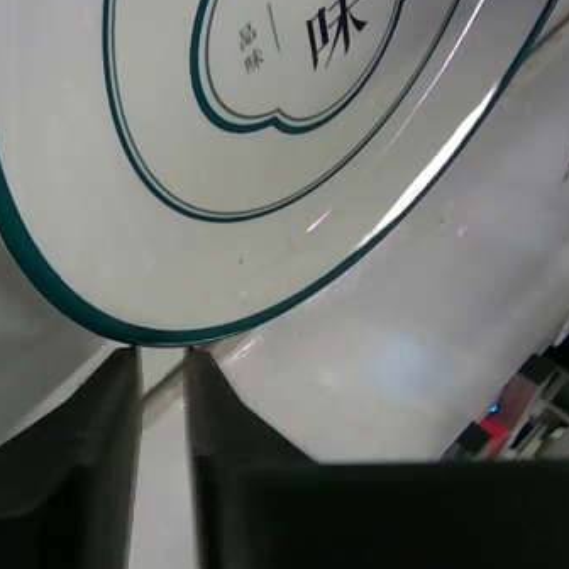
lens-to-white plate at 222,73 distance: 131 mm
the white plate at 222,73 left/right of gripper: Right
